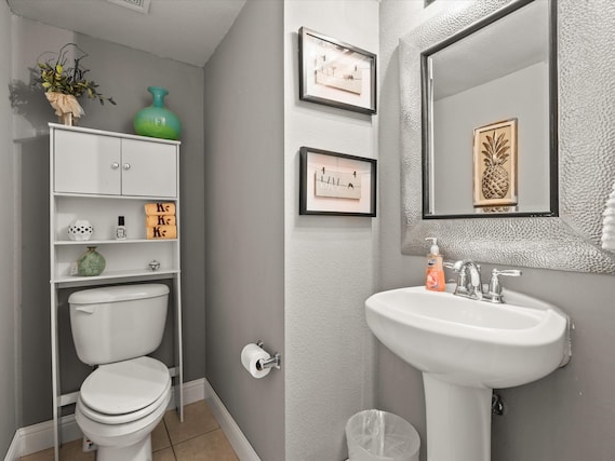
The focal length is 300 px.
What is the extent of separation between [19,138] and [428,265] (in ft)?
6.75

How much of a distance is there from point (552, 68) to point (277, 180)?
92 centimetres

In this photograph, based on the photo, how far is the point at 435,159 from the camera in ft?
3.86

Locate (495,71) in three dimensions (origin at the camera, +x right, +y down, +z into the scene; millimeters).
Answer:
(634, -537, 1026)

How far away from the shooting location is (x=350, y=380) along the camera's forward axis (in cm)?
131

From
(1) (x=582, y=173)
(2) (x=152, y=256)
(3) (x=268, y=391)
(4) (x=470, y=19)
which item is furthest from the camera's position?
(2) (x=152, y=256)

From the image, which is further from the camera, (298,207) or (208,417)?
(208,417)

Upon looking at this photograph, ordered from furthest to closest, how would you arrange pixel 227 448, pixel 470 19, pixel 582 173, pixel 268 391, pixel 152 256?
pixel 152 256 > pixel 227 448 > pixel 268 391 > pixel 470 19 > pixel 582 173

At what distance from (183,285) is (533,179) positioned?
192 centimetres

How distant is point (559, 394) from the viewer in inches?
34.2

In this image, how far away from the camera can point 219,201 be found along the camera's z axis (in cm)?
177

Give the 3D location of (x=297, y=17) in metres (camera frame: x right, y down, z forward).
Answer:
(-0.04, -0.83, 1.15)

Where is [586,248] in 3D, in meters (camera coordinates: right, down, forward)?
(0.74, 0.05, 0.81)

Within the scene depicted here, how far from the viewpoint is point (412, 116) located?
4.04 ft

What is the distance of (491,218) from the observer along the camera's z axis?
39.9 inches

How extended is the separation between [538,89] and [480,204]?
1.23 ft

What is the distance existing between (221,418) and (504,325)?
1595mm

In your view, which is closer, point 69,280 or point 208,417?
point 69,280

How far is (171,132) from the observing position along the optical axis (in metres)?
1.74

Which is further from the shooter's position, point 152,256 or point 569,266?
point 152,256

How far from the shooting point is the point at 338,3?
1262mm

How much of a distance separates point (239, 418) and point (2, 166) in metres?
1.64

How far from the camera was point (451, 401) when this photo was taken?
908 millimetres
